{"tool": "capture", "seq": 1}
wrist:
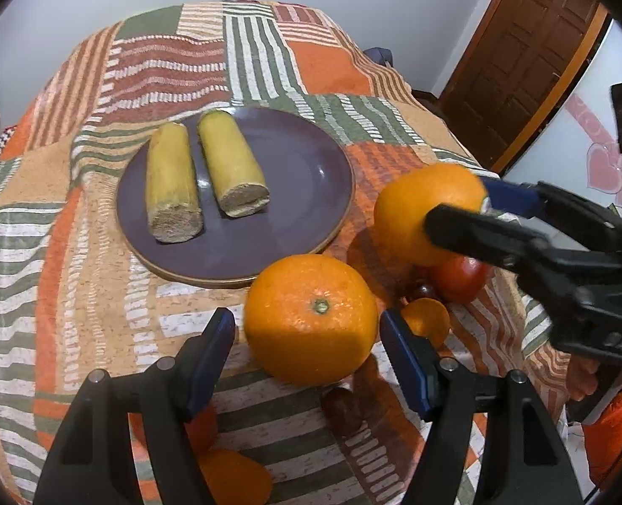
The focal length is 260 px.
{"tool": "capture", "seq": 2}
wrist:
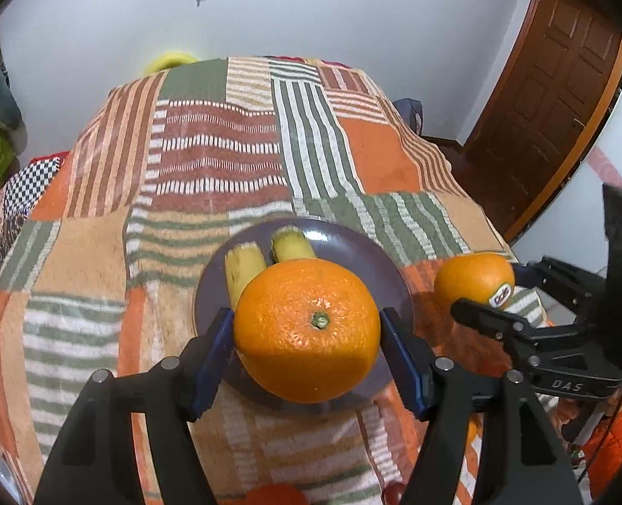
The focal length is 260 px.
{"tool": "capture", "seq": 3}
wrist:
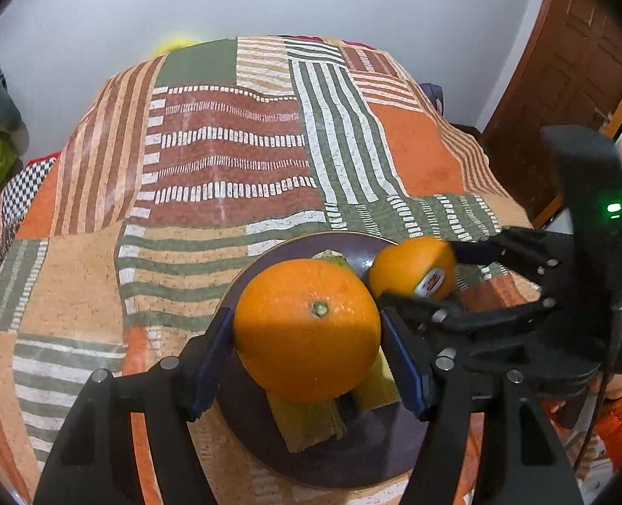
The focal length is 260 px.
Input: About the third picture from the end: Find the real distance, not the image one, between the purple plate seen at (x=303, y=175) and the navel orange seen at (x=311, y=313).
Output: 13.7 cm.
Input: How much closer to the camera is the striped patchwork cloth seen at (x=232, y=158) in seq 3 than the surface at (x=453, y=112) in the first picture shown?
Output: 138.4 cm.
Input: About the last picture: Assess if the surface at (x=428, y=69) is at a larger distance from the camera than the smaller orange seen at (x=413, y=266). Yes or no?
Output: Yes.
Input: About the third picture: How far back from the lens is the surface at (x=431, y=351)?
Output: 7.9 cm.
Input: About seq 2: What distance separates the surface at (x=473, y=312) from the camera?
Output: 13.5 cm.
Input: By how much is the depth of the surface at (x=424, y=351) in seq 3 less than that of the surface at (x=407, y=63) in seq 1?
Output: 131.0 cm.
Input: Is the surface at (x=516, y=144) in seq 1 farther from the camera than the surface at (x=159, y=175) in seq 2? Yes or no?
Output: Yes.
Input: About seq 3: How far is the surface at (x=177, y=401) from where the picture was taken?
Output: 5.8 cm.
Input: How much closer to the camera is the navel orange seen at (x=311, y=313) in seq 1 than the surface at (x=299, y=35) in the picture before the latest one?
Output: 76.7 cm.
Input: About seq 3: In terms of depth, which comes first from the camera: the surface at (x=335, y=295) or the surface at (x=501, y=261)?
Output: The surface at (x=335, y=295).
